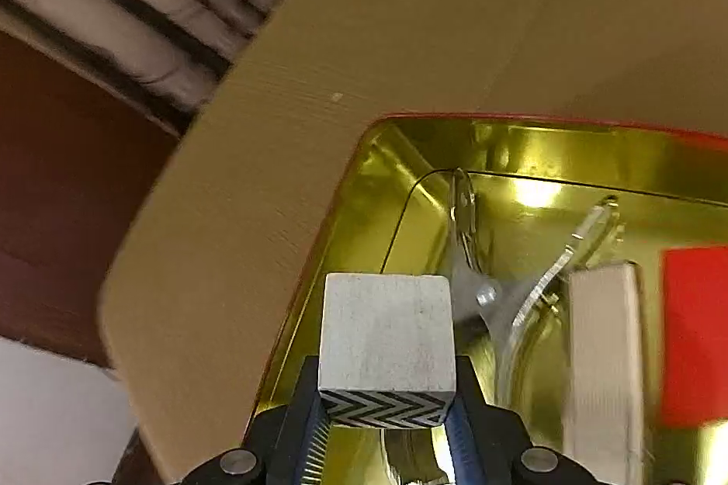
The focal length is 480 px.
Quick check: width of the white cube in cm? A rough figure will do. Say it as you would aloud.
Three centimetres.

